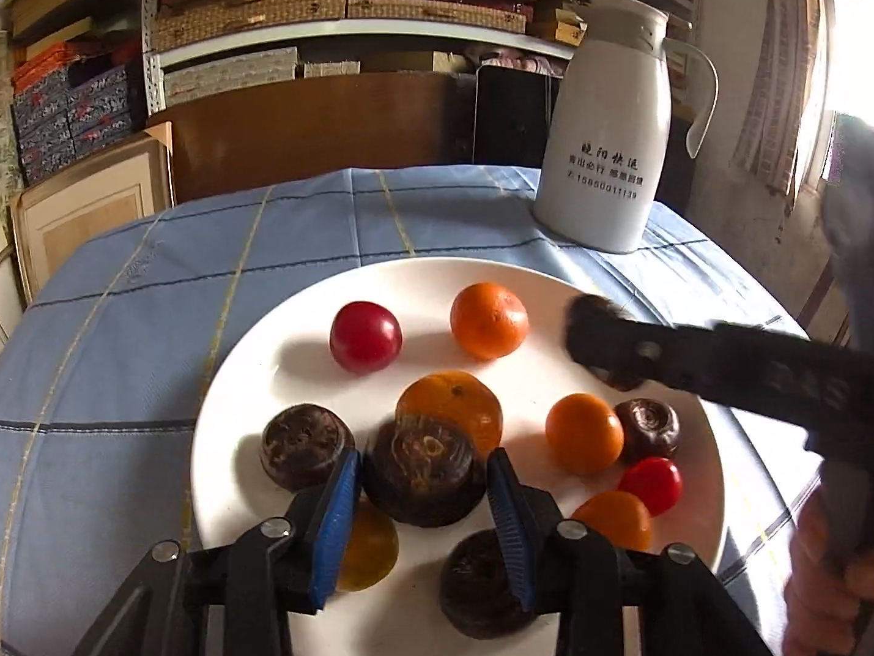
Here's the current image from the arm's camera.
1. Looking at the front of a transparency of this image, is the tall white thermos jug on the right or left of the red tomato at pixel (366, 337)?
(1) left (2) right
2
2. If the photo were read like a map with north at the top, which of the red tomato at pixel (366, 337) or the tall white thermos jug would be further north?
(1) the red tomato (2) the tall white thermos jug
2
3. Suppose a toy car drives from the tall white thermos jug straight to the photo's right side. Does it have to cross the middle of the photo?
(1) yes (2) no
2
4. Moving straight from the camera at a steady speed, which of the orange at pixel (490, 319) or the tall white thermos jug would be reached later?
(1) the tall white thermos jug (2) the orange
1
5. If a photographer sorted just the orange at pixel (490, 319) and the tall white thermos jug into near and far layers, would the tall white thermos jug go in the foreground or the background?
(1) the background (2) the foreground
1
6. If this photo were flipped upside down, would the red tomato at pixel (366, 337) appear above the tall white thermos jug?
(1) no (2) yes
2
